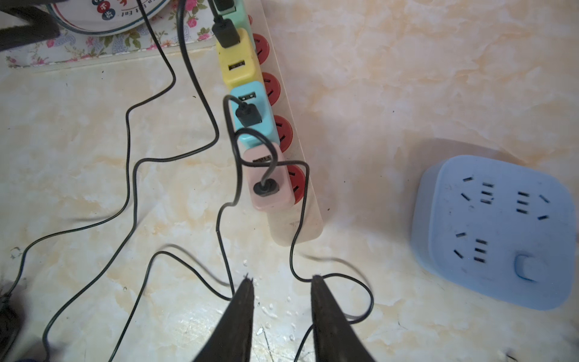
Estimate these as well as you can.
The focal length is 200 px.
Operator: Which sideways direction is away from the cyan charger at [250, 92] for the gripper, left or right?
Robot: Right
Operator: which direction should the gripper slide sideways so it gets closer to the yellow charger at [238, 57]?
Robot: Left
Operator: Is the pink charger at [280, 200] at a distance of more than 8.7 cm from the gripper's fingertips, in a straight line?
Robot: No
